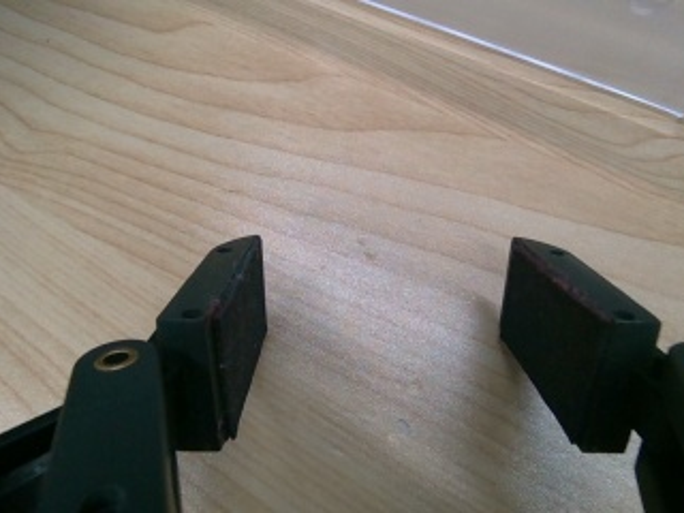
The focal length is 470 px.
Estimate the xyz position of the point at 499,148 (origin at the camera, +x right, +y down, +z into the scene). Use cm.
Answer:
(5.0, -3.4, 14.7)

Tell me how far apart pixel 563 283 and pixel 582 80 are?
0.116 metres

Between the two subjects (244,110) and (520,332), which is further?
(244,110)

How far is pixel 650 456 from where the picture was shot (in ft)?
0.216

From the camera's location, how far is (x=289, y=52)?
16.8 centimetres

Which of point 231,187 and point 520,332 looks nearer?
point 520,332

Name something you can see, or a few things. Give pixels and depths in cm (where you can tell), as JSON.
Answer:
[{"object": "bench", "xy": [112, 129], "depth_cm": 15.2}, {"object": "clear plastic stand", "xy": [582, 35]}]

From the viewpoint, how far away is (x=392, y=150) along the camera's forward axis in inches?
5.77

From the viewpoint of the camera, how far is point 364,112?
15.4cm

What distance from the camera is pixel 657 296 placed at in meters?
0.124

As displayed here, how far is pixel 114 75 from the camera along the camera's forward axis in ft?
0.535

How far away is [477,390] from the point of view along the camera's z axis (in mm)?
112

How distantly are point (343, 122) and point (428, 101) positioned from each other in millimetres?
31

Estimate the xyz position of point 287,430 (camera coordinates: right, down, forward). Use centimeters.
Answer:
(-1.3, 4.0, 10.8)

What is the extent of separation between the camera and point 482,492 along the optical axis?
0.102m

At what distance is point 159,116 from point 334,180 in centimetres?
6.4

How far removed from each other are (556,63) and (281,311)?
0.130 metres

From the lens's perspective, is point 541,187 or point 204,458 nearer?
point 204,458
